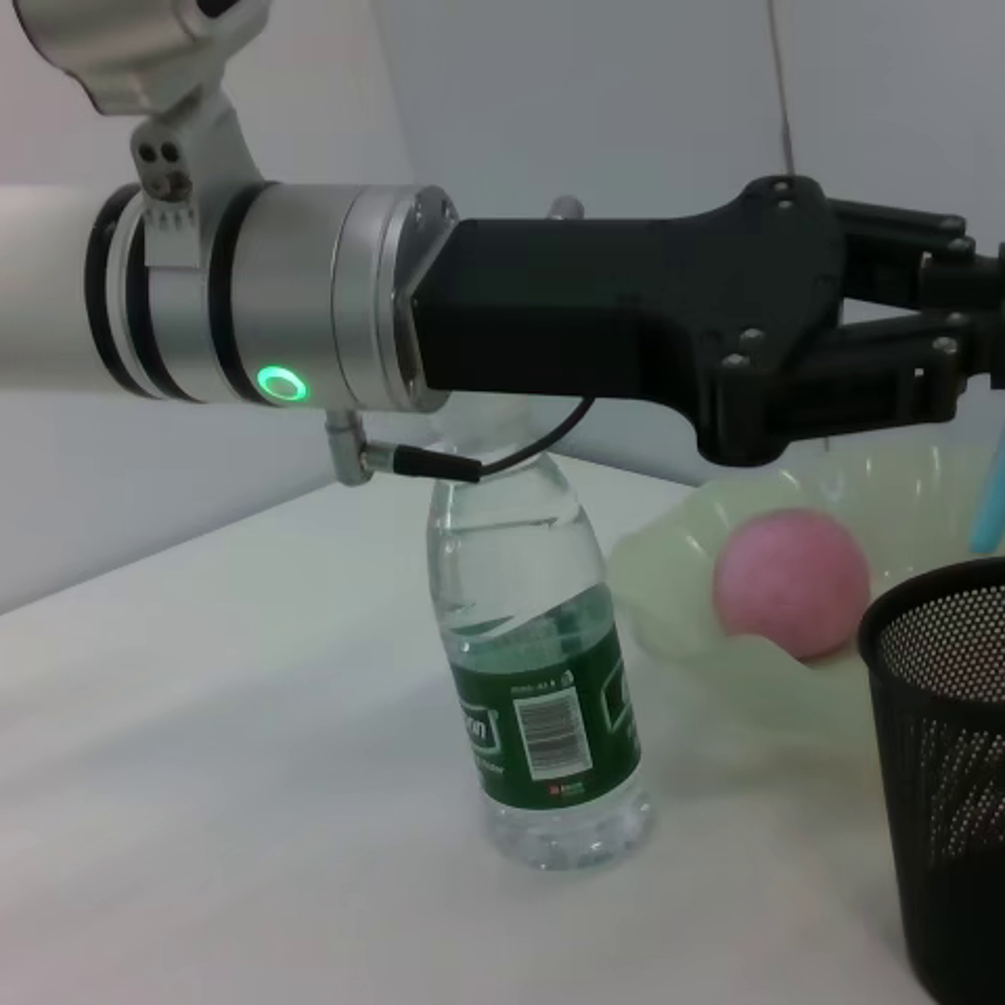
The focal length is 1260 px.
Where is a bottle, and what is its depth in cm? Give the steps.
Pixel: (534, 679)
Opposite edges: (456, 683), (618, 649)
Span in the image = sqrt((618 - 456)**2 + (683 - 649)**2) = 166 px
Physical span ~ 5.6 cm
Depth = focal length * physical span / span in the image = 1260 * 5.6 / 166 = 42.5 cm
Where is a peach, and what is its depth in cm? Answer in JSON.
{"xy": [794, 585], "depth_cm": 51.5}
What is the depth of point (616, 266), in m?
0.317
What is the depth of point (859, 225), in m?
0.321
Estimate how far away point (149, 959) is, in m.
0.453
